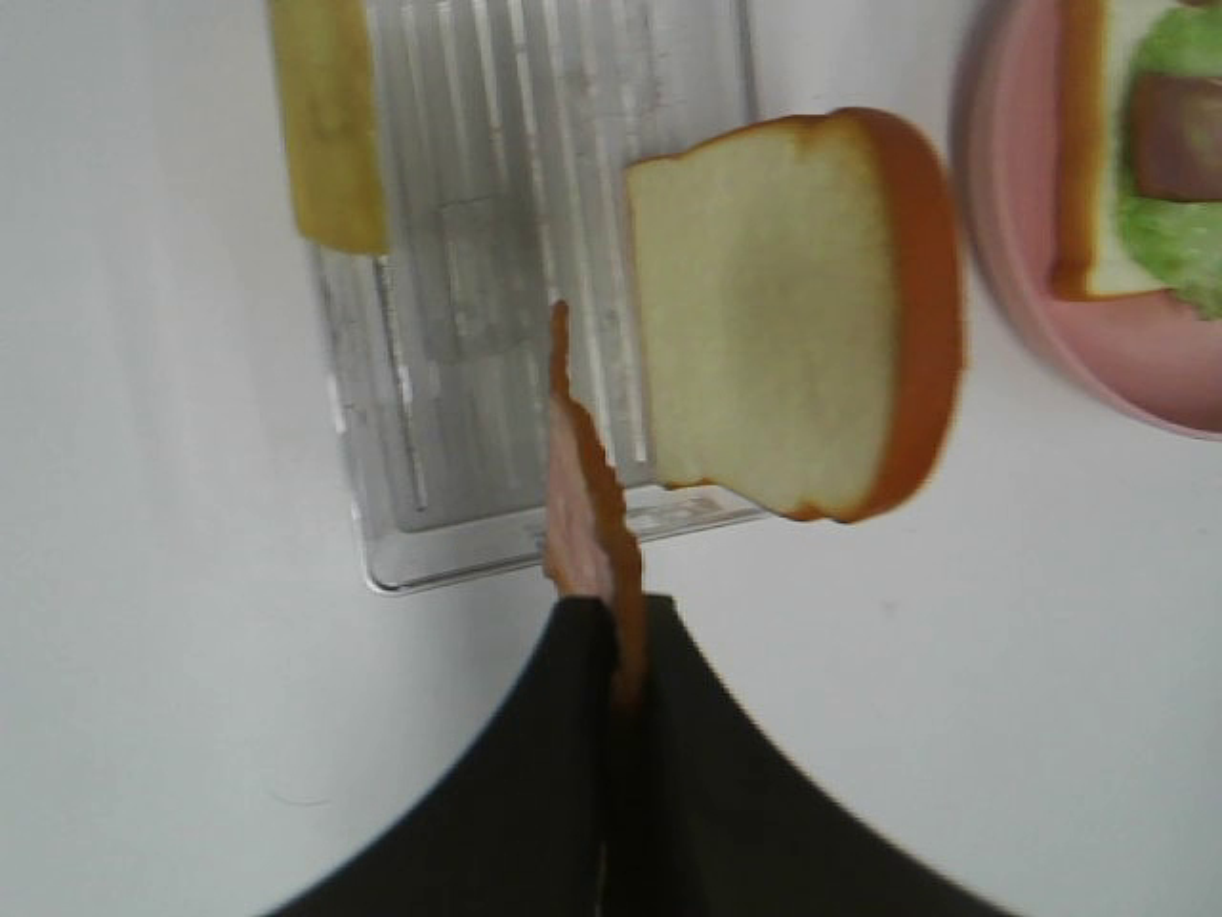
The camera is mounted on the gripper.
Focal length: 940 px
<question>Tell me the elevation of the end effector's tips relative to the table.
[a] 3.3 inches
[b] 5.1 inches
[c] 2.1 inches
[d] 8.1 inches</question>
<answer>d</answer>
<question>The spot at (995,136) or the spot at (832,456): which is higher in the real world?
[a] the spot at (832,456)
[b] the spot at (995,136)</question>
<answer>a</answer>
